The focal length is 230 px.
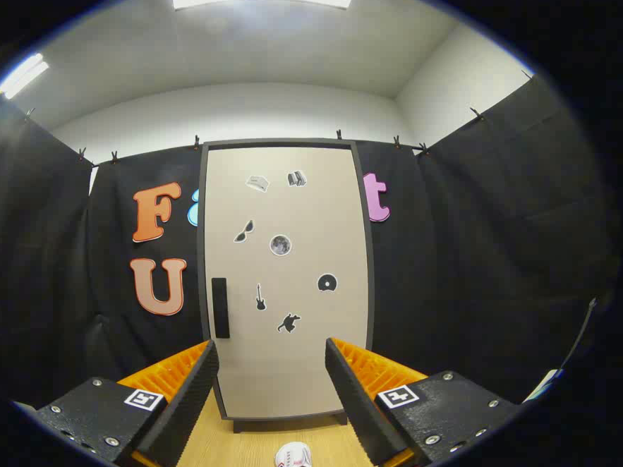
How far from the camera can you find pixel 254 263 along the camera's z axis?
16.92 inches

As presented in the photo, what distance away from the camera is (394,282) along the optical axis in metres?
1.116

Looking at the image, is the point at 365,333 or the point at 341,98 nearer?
the point at 365,333

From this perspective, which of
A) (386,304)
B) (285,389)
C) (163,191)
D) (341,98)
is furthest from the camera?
(341,98)

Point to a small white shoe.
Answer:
[293, 465]

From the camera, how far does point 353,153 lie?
1.751ft

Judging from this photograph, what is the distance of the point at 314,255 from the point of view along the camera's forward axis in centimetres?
46.1

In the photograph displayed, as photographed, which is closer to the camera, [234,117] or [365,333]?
[365,333]

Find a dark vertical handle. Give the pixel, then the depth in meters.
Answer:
[220, 308], 0.380 meters

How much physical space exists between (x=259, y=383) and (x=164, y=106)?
1.781 m

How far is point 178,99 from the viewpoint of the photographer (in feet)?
3.748

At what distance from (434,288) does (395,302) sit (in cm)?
22.4

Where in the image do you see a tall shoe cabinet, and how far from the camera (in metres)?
(286, 280), 0.438 metres

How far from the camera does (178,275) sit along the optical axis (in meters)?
0.840

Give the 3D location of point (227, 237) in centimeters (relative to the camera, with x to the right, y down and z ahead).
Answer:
(-16.2, 0.8, 42.7)

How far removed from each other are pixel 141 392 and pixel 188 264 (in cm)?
91.8

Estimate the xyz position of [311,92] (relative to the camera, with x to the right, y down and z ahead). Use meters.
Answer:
(0.054, -1.208, 1.430)

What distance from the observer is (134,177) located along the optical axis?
863 millimetres

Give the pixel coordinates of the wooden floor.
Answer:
(240, 452)

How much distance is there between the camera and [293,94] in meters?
1.386

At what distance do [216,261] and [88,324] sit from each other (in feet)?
3.160
